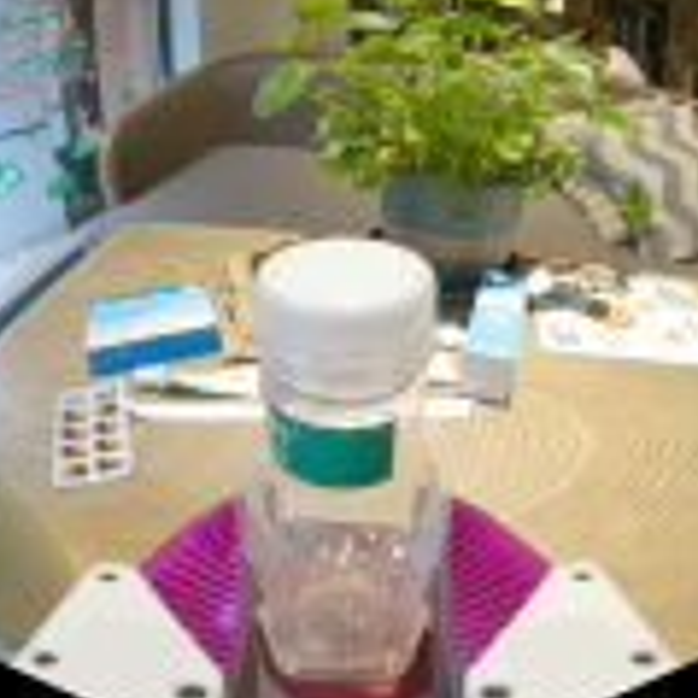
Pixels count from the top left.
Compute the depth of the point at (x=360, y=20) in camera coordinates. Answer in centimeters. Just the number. 29.8
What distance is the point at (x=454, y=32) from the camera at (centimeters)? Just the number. 31.5
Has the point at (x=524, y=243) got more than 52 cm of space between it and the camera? yes
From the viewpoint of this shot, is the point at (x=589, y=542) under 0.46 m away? yes
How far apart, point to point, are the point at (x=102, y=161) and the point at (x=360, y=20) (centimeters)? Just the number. 97.1
